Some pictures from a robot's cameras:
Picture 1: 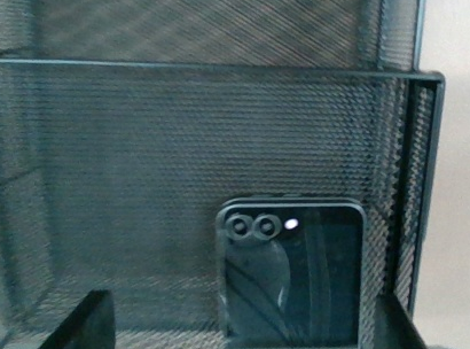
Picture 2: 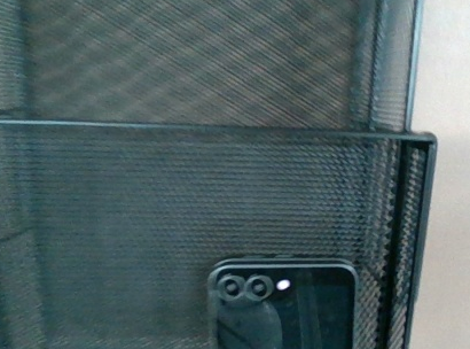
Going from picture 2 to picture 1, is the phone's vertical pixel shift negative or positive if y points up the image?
positive
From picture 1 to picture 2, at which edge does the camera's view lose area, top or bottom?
bottom
